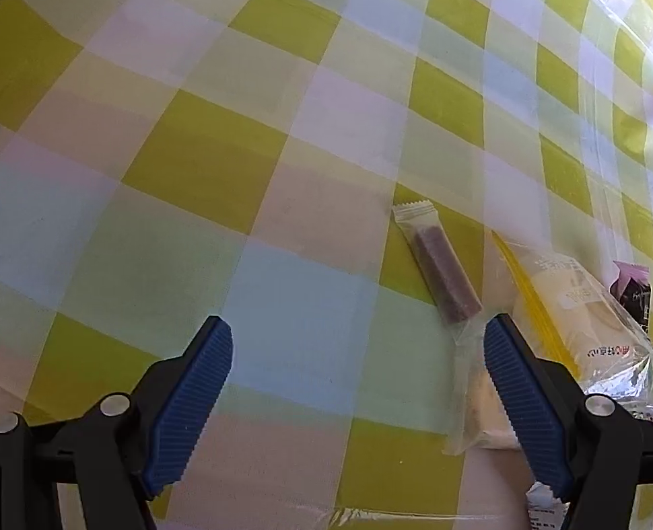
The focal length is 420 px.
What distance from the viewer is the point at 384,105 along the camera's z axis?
8.48 inches

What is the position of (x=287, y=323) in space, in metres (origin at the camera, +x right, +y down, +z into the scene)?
(-0.015, 0.022, 0.155)

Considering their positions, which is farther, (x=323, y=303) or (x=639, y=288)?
(x=639, y=288)

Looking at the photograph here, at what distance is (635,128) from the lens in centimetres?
33.2

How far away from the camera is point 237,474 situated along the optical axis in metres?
0.13

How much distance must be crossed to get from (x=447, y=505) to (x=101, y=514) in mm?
144

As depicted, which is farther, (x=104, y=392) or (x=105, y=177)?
(x=105, y=177)

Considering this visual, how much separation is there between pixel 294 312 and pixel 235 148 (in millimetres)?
75

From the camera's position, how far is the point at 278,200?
171mm

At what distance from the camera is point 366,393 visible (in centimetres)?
15.6

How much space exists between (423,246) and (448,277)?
0.059 ft

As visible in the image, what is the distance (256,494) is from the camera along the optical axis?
0.13m

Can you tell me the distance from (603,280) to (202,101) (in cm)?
27.2

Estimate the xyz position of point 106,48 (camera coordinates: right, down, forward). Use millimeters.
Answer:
(-109, -99, 158)

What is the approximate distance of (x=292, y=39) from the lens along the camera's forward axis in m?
0.21

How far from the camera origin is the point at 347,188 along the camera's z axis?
0.19 meters

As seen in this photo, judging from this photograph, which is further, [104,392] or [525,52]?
[525,52]

